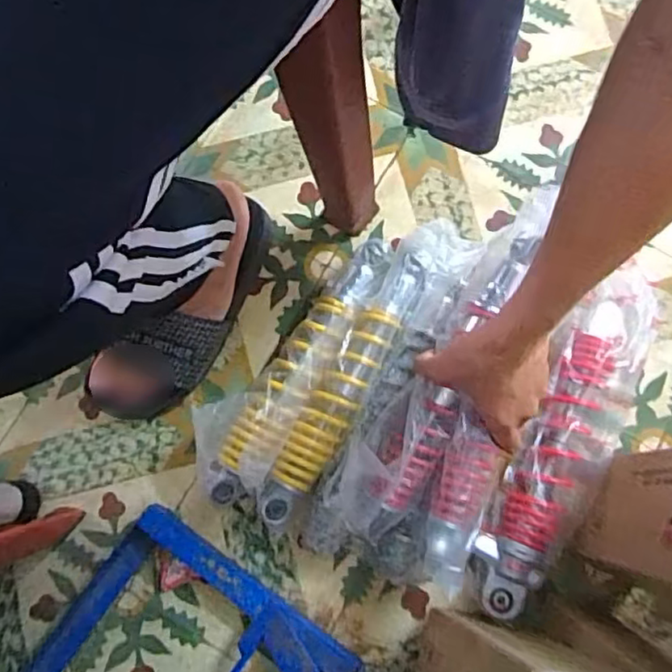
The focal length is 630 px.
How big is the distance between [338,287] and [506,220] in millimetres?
203

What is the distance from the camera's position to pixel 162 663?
1.991 feet

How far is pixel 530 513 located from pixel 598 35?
1.781 feet

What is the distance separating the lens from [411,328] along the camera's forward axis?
2.080ft

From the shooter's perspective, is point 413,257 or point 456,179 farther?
point 456,179

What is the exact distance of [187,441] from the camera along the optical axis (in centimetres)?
66.0

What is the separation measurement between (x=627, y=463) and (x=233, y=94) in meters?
0.479

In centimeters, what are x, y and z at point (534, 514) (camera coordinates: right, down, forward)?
(18.6, 16.7, 58.9)

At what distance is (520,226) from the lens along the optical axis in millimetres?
558

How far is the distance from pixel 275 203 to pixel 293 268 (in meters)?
0.081

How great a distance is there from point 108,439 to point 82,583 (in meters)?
0.142

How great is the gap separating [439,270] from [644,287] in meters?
0.201

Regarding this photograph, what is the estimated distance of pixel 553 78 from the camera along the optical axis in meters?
0.724

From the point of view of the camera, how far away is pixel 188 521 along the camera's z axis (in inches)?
25.24

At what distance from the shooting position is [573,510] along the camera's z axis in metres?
0.589

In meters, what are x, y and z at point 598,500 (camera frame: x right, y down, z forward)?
(0.246, 0.154, 0.588)

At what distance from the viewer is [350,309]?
638 millimetres

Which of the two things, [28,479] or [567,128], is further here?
[567,128]

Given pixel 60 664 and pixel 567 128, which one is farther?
pixel 567 128

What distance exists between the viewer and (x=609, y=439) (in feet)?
2.021

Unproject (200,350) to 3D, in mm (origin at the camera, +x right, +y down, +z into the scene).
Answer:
(-136, 14, 637)
